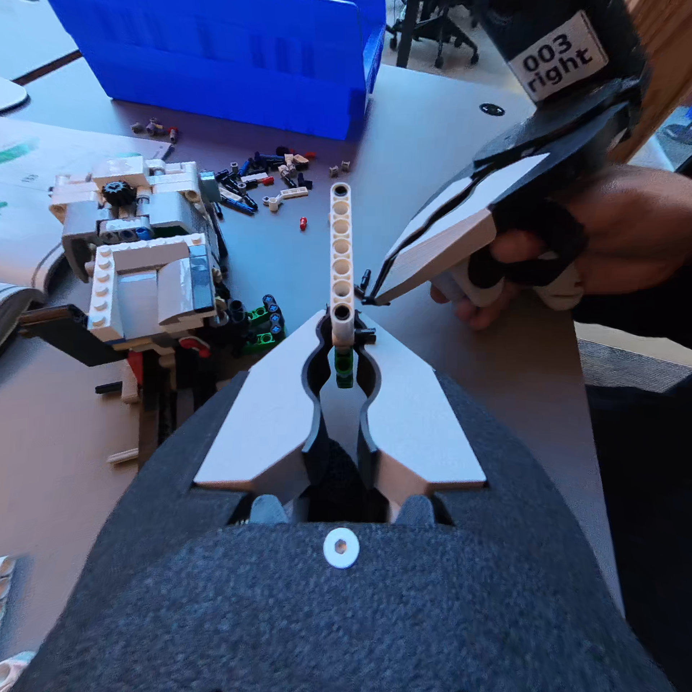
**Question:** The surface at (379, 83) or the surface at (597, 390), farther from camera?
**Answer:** The surface at (379, 83).

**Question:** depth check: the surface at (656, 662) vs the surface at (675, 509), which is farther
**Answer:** The surface at (675, 509).

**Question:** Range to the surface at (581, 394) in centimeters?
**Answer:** Around 19.0 centimetres.

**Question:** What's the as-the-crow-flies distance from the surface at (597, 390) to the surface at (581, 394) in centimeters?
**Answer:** Around 7.4 centimetres.

